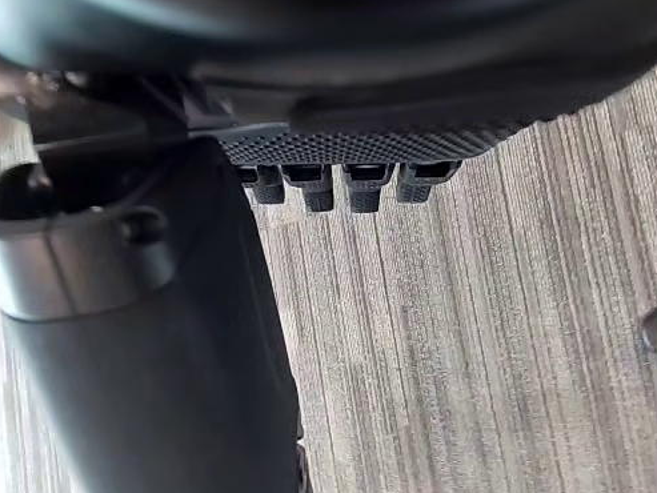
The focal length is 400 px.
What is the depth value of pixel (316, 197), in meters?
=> About 0.141 m from the camera.
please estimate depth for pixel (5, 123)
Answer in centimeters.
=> It's about 108.1 cm away.
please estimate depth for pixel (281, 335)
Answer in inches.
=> About 3.2 in from the camera.
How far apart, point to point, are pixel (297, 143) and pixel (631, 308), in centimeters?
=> About 56.3 cm apart.
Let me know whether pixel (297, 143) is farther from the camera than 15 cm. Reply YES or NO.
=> NO.
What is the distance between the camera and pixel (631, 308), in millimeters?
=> Approximately 486 mm.
